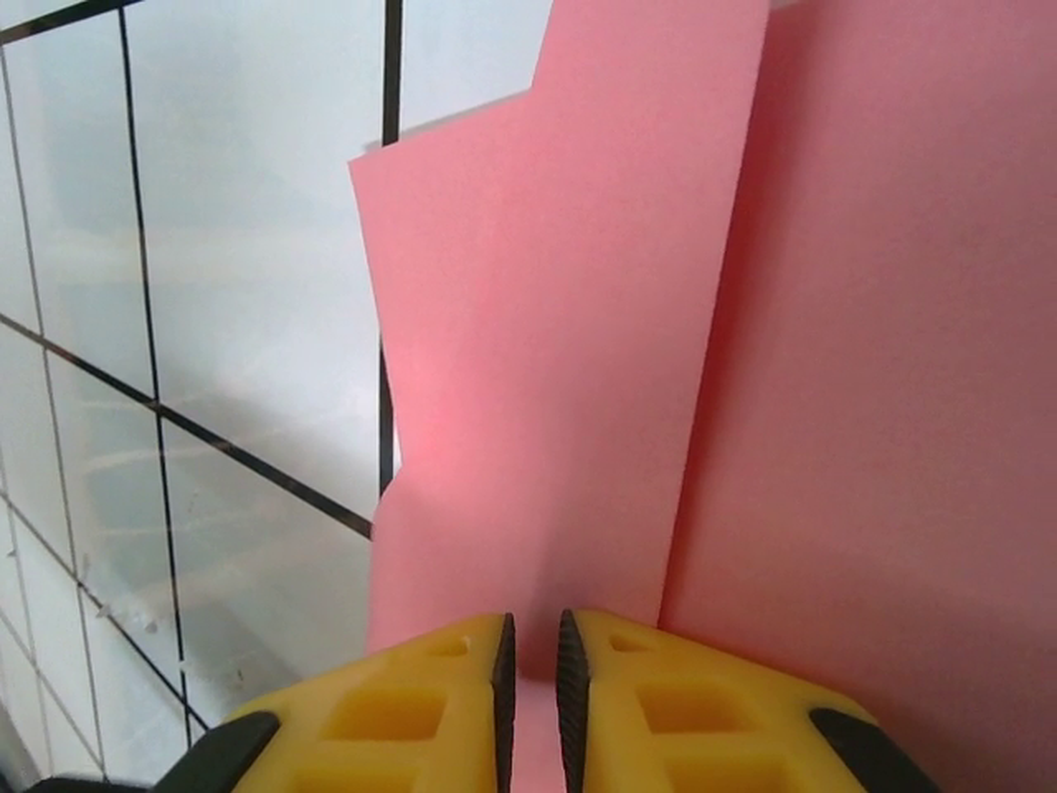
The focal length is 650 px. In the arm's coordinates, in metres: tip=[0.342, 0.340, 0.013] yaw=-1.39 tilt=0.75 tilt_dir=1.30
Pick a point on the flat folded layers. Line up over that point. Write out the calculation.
Flat folded layers: pixel (547, 331)
Spot straight below the gripper: (542, 644)
Offset right in the picture ≈ 0.002 m
Offset up in the picture ≈ 0.044 m
Picture right, in the arm's axes = (cos(yaw), sin(yaw)) = (cos(-1.39), sin(-1.39)) = (0.180, -0.984)
Picture up, in the arm's axes = (-sin(yaw), cos(yaw)) = (0.984, 0.180)
Move = offset right × picture right + offset up × picture up = 0.002 × (0.180, -0.984) + 0.044 × (0.984, 0.180) = (0.044, 0.006) m
Target = tip + move = (0.342, 0.340) + (0.044, 0.006) = (0.386, 0.346) m
Distance to move = √(0.044² + 0.006²) = 0.044 m
Lined up before moving (within 0.02 m)? 0.044 ≥ 0.02, so no
